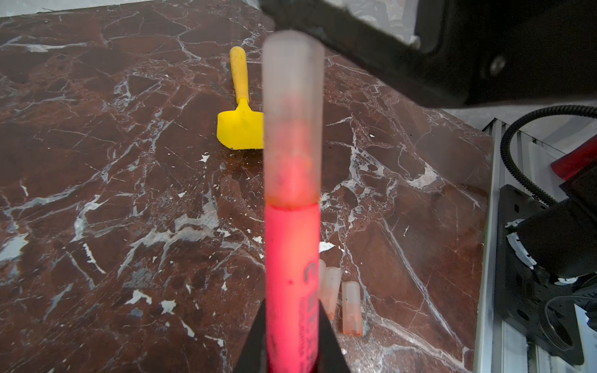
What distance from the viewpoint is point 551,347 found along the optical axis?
197 millimetres

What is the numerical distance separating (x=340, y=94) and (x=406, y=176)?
0.182 metres

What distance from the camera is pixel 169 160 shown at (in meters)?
0.233

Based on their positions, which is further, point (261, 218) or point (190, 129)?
point (190, 129)

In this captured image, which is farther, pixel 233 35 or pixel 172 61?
pixel 233 35

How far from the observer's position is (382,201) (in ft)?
0.869

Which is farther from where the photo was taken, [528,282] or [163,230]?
[528,282]

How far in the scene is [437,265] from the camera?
230mm

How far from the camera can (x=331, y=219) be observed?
0.234 metres

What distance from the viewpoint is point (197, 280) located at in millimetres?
173

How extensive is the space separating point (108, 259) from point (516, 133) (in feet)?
2.196

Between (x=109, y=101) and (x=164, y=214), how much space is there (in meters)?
0.176

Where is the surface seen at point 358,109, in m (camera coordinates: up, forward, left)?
(0.124, 0.374, -0.102)

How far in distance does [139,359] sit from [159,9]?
55.8 centimetres

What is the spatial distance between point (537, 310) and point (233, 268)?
28.8 centimetres

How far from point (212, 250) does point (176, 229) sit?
0.038m

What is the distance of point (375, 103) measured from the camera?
39.8 cm

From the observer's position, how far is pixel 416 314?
0.643 feet

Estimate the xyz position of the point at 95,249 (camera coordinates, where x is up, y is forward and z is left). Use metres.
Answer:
(-0.047, 0.169, 0.162)

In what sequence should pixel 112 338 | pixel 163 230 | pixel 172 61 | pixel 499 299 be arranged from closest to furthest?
pixel 112 338
pixel 163 230
pixel 499 299
pixel 172 61

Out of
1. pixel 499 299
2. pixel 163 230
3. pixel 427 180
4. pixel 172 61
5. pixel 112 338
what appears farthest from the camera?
pixel 172 61

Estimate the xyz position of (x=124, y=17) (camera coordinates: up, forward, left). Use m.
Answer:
(0.284, 0.384, 0.313)

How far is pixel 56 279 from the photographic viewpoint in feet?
0.503
